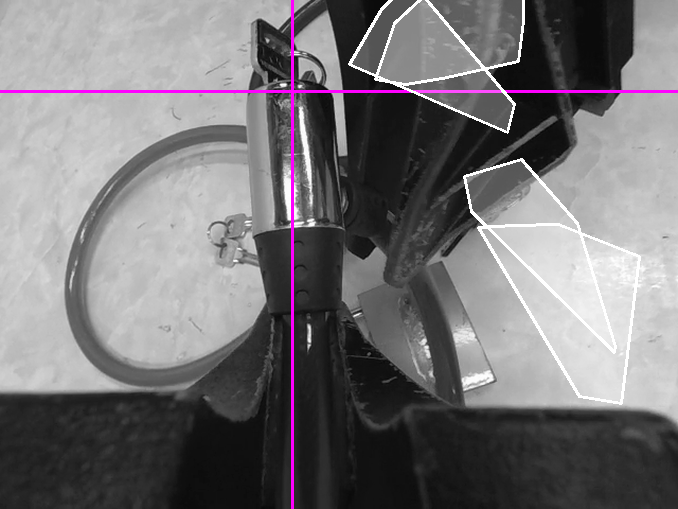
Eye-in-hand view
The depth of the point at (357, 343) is 11 cm.
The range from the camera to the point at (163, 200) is 35 cm.
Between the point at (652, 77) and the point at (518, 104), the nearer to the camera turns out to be the point at (518, 104).
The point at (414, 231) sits 15 cm from the camera.
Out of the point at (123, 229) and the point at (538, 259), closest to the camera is the point at (538, 259).
